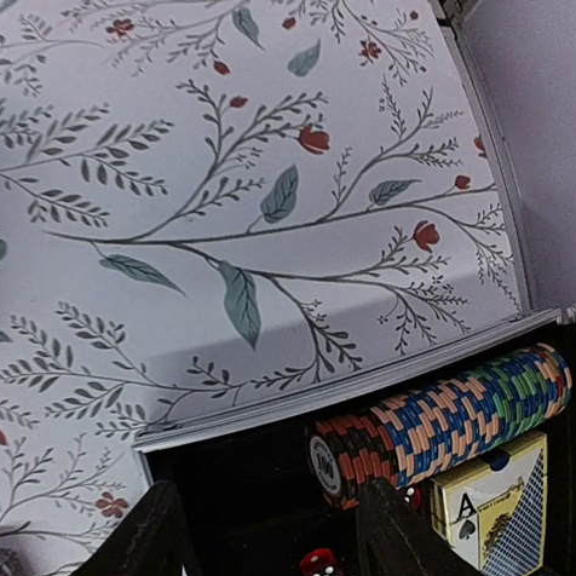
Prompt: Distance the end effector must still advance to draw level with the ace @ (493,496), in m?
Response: 0.04 metres

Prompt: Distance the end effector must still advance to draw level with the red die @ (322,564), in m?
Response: 0.03 metres

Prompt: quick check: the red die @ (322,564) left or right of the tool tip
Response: Right

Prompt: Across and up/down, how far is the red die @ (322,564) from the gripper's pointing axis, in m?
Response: Right 0.03 metres, then down 0.10 metres

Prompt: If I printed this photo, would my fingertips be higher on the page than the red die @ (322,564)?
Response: Yes

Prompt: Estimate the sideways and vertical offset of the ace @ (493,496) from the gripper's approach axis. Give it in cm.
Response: Right 11 centimetres, then down 7 centimetres

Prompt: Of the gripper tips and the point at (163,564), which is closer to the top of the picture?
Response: The gripper tips

